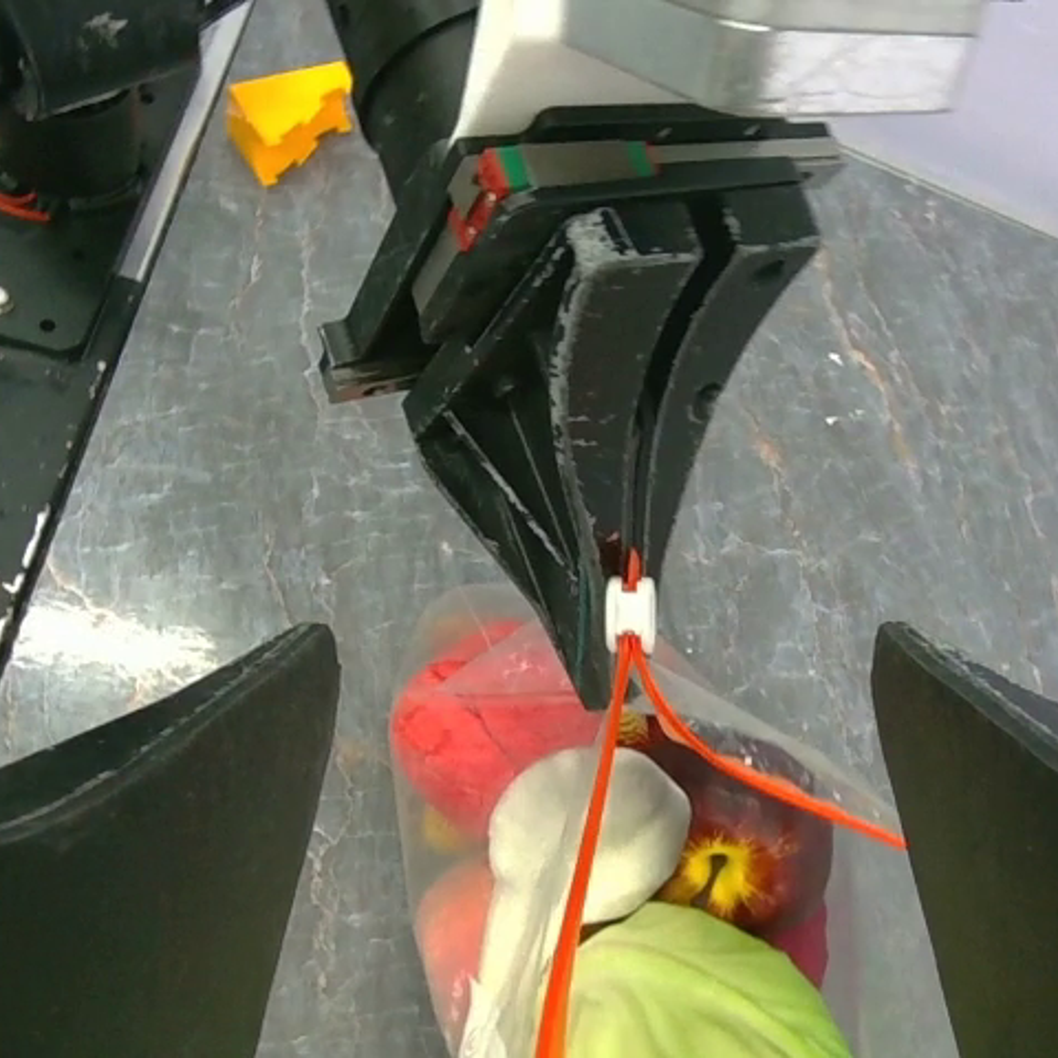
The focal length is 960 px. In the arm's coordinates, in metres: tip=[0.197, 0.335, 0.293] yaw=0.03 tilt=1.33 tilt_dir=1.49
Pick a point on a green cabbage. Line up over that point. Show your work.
Green cabbage: at (686, 990)
Where the gripper would land: (332, 834)
Offset right in the image ~ 0.078 m
Offset up in the image ~ -0.054 m
Image right, in the arm's axes = (cos(yaw), sin(yaw)) = (cos(0.03), sin(0.03)) = (1.000, 0.030)
Image up, in the arm's axes = (-sin(yaw), cos(yaw)) = (-0.030, 1.000)
Move = offset right * image right + offset up * image up = 0.078 * (1.000, 0.030) + (-0.054) * (-0.030, 1.000) = (0.080, -0.052) m
Target = tip + move = (0.197, 0.335) + (0.080, -0.052) = (0.277, 0.283) m
Length of the move = sqrt(0.080**2 + (-0.052)**2) = 0.095 m
Lined up before the move (within 0.02 m)? 0.095 >= 0.02, so no
